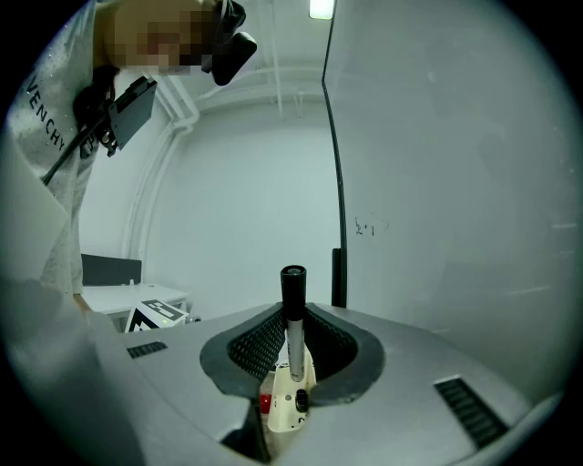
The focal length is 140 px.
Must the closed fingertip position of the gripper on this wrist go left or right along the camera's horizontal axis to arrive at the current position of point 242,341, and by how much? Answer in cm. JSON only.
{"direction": "left", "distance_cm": 1.9}

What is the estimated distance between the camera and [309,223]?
4.331 ft

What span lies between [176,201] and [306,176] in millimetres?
1618

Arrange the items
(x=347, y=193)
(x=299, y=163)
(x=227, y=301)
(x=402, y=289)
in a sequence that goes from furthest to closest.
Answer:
(x=299, y=163) → (x=227, y=301) → (x=347, y=193) → (x=402, y=289)

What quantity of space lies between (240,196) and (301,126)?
1.215m

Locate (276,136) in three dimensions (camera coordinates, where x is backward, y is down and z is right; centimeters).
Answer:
(-152.5, -121.3, -19.4)

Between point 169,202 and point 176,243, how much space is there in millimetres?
569

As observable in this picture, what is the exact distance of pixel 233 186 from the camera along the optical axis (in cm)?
141.2

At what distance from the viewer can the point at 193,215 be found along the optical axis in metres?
1.372

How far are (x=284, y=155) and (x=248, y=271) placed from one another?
1324 mm

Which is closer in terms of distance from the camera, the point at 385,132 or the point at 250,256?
the point at 385,132

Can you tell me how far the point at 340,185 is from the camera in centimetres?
24.5

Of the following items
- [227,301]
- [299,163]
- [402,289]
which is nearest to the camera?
[402,289]

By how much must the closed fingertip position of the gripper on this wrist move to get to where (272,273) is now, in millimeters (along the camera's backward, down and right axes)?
(-1145, 331, -171)

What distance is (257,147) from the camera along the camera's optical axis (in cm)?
149.8

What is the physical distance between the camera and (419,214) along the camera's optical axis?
3.06 inches

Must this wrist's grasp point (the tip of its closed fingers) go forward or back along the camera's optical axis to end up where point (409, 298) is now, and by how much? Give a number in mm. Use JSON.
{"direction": "back", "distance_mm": 26}

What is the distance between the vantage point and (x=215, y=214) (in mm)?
1365

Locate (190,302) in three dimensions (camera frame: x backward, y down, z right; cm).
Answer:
(-121.0, 76.5, -109.8)

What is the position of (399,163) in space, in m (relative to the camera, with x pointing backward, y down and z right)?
(-0.094, -0.059, 0.092)

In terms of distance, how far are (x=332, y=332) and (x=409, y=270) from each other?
0.241ft

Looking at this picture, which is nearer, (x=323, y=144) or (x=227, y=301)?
(x=227, y=301)

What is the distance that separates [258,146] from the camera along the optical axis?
150.1 centimetres

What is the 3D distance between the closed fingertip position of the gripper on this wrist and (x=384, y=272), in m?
0.097

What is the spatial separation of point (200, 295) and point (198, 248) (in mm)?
494

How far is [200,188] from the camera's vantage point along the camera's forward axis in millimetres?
1426
